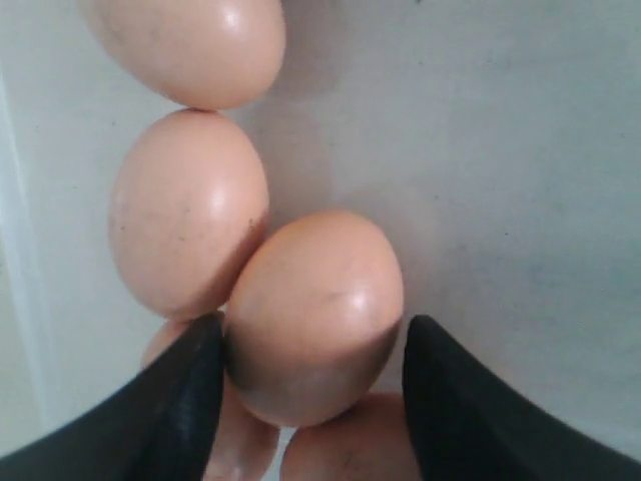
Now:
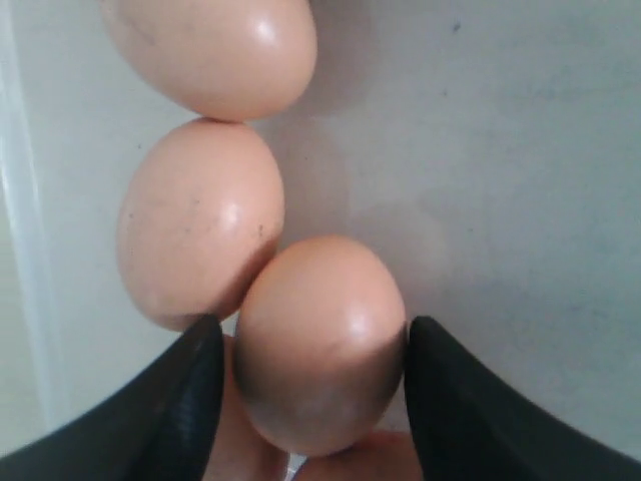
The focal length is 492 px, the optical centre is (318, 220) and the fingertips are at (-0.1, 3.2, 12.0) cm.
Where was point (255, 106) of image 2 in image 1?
[229, 97]
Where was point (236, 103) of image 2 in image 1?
[212, 95]
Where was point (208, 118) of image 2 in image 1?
[188, 108]
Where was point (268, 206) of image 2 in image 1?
[254, 196]
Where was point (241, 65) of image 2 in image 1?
[214, 55]
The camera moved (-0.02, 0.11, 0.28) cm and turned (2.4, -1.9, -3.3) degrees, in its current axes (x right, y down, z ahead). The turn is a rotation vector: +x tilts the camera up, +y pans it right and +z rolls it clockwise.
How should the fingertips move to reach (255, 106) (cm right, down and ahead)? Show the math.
In image 1: (229, 97)
Lens distortion: small
Corrected for the turn = (229, 97) rotated by (-2.4, 1.9, 3.3) degrees = (253, 115)
Shift in y = 115 − 106 = 9 px, too small to triangulate
Depth by eye ≈ 10.9 cm
Right of the camera = (x − centre x) × depth ÷ focal length = (255 − 318) × 10.9 ÷ 492 = -1.4 cm
Down from the camera = (y − centre y) × depth ÷ focal length = (106 − 220) × 10.9 ÷ 492 = -2.5 cm
Offset = (right, down, depth) − fingertips = (-1.4, -2.5, 10.9) − (-0.1, 3.2, 12.0) = (-1.3, -5.7, -1.1) cm
Would closing now pinch that exact spot? no
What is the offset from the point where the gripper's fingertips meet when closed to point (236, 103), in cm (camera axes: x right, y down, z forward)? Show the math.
In image 1: (212, 95)
Lens distortion: small
Corrected for the turn = (212, 95) rotated by (-2.4, 1.9, 3.3) degrees = (237, 112)
Shift in y = 112 − 103 = 9 px, too small to triangulate
Depth by eye ≈ 10.7 cm
Right of the camera = (x − centre x) × depth ÷ focal length = (236 − 318) × 10.7 ÷ 492 = -1.8 cm
Down from the camera = (y − centre y) × depth ÷ focal length = (103 − 220) × 10.7 ÷ 492 = -2.5 cm
Offset = (right, down, depth) − fingertips = (-1.8, -2.5, 10.7) − (-0.1, 3.2, 12.0) = (-1.7, -5.7, -1.3) cm
Would closing now pinch that exact spot? no
